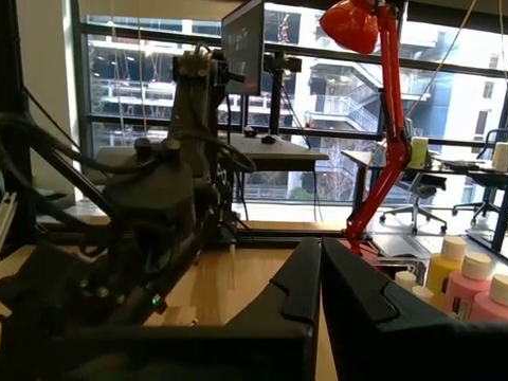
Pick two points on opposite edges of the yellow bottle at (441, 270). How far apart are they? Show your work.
Actual size ≈ 7.4 cm
Endpoints: (432, 291), (457, 237)
Apparent size = √((457 - 432)² + (291 - 237)²) = 60 px
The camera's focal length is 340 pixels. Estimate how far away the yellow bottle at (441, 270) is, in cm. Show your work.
Depth = focal length × actual size / apparent size = 340 × 7.4 / 60 = 41.9 cm
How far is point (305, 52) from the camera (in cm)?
337.0
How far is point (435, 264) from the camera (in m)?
0.431
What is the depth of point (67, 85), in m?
3.087
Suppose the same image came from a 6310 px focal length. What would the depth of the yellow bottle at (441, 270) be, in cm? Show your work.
Depth = focal length × actual size / apparent size = 6310 × 7.4 / 60 = 778.2 cm
